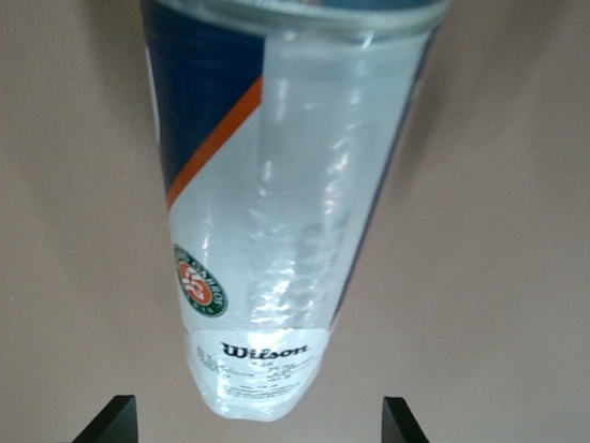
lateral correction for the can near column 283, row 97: right
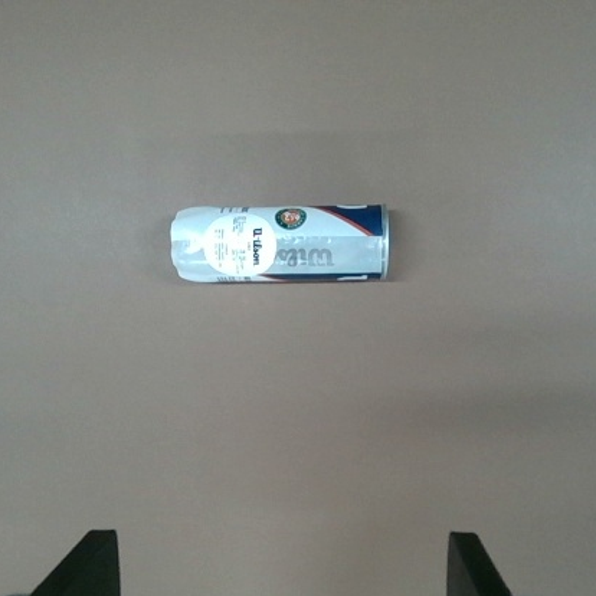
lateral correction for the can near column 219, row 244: left
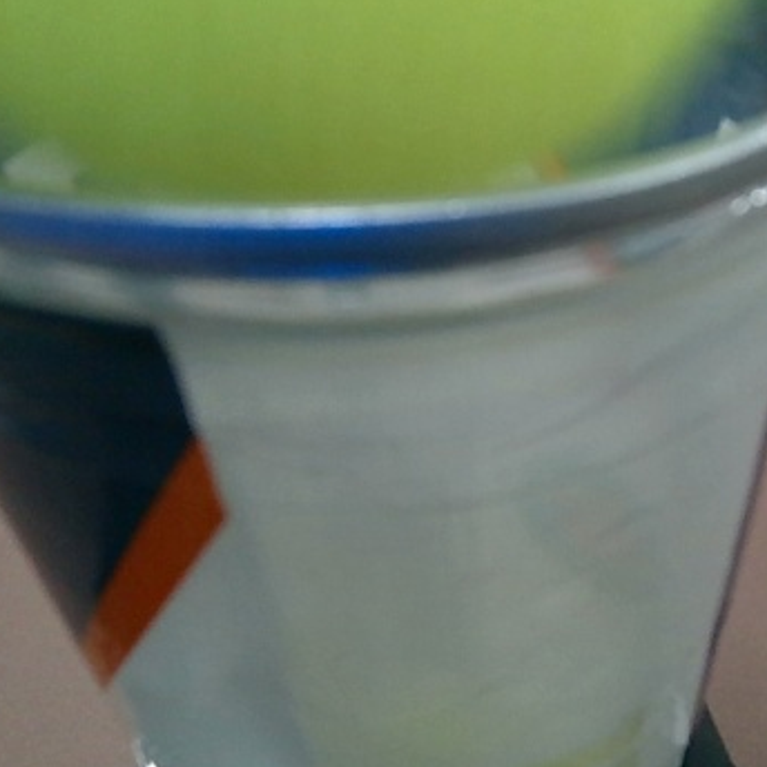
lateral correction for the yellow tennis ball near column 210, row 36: left
